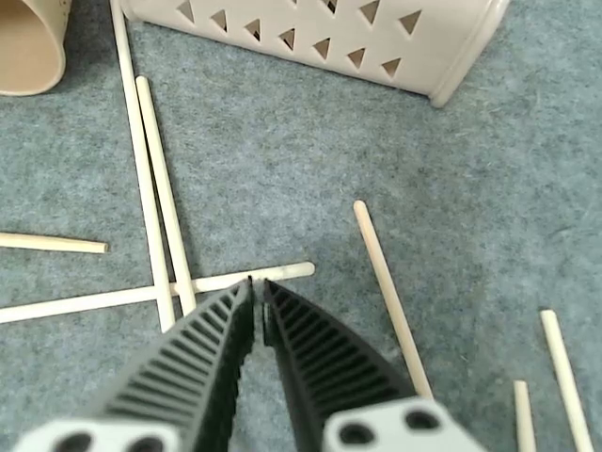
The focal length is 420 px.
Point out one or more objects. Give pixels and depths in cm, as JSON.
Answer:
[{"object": "crosswise chopstick", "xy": [112, 298], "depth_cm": 17.5}, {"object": "slanted chopstick", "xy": [390, 291], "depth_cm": 18.0}]

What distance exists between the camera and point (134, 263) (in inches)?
7.18

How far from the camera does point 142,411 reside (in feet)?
0.260

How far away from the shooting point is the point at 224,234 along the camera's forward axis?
188mm

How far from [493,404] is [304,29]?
0.178 m

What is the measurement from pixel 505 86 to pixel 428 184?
0.068m

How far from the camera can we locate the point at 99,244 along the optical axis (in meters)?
0.182

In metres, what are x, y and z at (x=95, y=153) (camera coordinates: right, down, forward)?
(-0.093, -0.034, 0.196)

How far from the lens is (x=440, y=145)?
0.203 m

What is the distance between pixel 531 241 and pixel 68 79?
23.0 centimetres

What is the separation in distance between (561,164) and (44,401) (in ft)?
0.815

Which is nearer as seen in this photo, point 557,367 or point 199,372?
point 199,372

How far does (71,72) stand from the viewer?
20.8cm

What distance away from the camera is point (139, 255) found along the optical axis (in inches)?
7.21

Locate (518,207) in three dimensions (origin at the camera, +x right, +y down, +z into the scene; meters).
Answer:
(0.101, -0.009, 0.196)

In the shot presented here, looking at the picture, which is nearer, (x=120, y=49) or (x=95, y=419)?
(x=95, y=419)

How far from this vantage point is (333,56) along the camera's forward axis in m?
0.200
